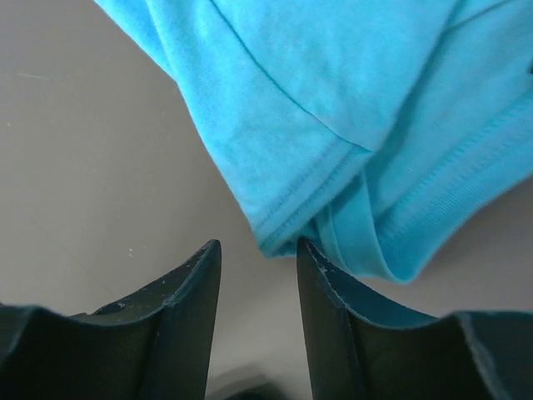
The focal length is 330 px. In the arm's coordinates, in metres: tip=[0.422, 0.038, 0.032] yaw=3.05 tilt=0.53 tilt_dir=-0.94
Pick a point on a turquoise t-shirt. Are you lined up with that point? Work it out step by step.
Turquoise t-shirt: pixel (360, 122)
Where the gripper would land: (260, 244)
Error right in the image ≈ 0.037 m
Error up in the image ≈ 0.059 m
Image right, in the arm's axes = (cos(yaw), sin(yaw)) = (cos(3.05), sin(3.05)) = (-0.996, 0.091)
Image up, in the arm's axes = (-sin(yaw), cos(yaw)) = (-0.091, -0.996)
Move = error right × image right + error up × image up = 0.037 × (-0.996, 0.091) + 0.059 × (-0.091, -0.996) = (-0.042, -0.055) m
New position = tip + move = (0.422, 0.038) + (-0.042, -0.055) = (0.380, -0.017) m
Distance to move = √((-0.042)² + (-0.055)²) = 0.069 m
Lined up (within 0.02 m)? 0.069 ≥ 0.02, so no
